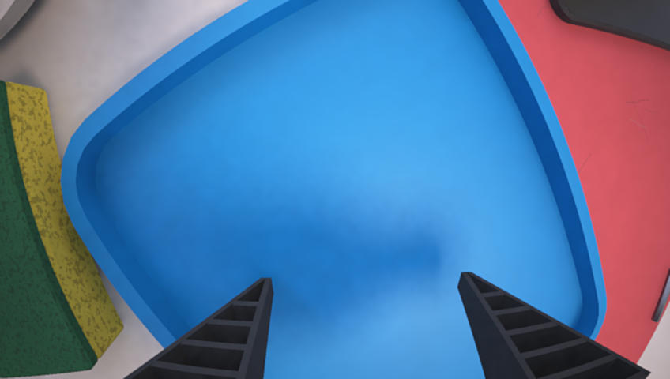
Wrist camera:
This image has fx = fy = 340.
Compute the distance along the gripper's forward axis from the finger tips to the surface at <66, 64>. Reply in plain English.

Approx. 24 mm.

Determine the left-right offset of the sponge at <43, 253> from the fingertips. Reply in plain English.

Close to 99 mm to the left.

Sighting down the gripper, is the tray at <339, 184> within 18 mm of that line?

No.

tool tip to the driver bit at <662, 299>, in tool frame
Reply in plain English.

Travel 227 mm to the right, 65 mm down and 16 mm forward.

